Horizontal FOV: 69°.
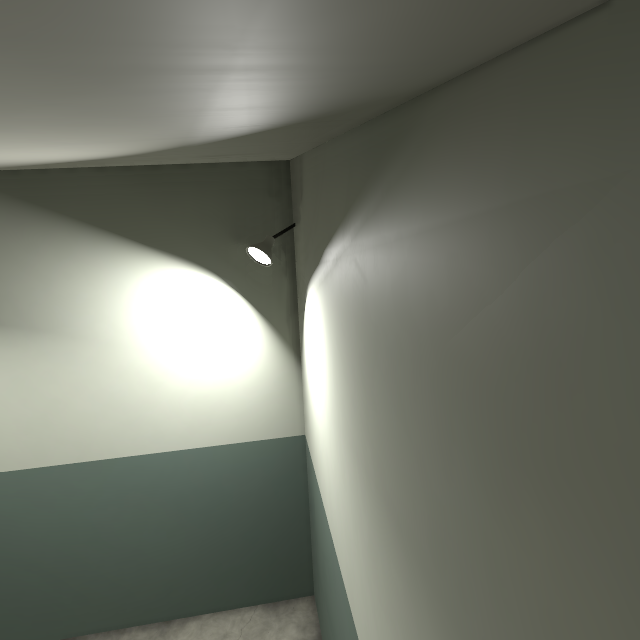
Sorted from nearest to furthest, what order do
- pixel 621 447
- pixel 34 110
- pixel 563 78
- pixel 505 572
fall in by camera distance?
pixel 621 447, pixel 563 78, pixel 505 572, pixel 34 110

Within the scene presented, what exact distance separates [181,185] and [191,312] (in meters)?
0.581

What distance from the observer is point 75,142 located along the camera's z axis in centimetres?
96.0

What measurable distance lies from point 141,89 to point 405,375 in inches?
20.42

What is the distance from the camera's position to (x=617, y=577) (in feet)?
1.031

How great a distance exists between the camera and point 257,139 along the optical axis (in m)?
1.062

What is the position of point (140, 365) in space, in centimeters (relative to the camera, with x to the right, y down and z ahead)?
(-86.8, 22.0, 223.1)

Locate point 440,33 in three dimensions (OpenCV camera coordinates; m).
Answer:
(0.087, -0.206, 0.332)

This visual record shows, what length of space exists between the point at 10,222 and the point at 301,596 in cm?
254.5

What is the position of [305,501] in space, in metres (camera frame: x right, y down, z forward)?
(-0.082, 1.024, 2.603)

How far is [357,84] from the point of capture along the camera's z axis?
49.7 cm

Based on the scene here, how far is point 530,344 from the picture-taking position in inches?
15.36

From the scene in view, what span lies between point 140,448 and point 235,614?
1.198 m

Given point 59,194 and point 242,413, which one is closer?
point 59,194

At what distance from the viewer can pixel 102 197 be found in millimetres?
1998

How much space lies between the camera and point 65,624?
256.8 centimetres

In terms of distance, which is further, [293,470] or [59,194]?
[293,470]

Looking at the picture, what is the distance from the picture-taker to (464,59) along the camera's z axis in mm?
409

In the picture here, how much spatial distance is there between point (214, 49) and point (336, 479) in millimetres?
1392

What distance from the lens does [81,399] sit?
2230 mm

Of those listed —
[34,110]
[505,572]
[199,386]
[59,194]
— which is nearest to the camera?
[505,572]

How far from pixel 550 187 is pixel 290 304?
6.391ft

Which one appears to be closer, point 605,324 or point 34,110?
point 605,324
